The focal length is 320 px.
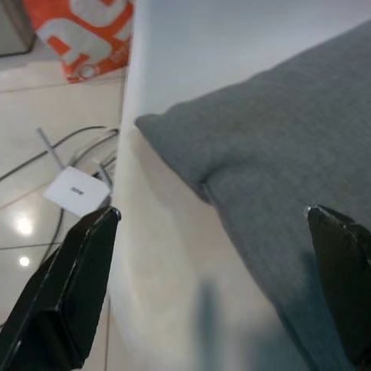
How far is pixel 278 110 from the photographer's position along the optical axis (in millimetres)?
234

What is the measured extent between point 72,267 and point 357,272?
0.232 ft

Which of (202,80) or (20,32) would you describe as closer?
(202,80)

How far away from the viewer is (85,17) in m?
0.869

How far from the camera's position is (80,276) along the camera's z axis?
78mm

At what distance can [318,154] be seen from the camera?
0.668 feet

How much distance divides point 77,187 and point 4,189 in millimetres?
211

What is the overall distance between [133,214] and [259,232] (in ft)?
0.387

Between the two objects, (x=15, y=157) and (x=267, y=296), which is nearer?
(x=267, y=296)

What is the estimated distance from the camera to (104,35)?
92.1cm

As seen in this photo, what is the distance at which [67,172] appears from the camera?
2.599 ft

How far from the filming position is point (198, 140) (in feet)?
0.780

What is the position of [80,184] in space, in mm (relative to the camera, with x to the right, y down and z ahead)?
(-253, -3, 771)

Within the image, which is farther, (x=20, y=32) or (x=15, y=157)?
(x=20, y=32)

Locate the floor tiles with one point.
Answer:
(24, 226)

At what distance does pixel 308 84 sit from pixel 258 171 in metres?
0.090

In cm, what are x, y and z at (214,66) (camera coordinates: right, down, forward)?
(3.2, -13.1, 34.8)

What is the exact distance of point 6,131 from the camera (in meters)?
0.922
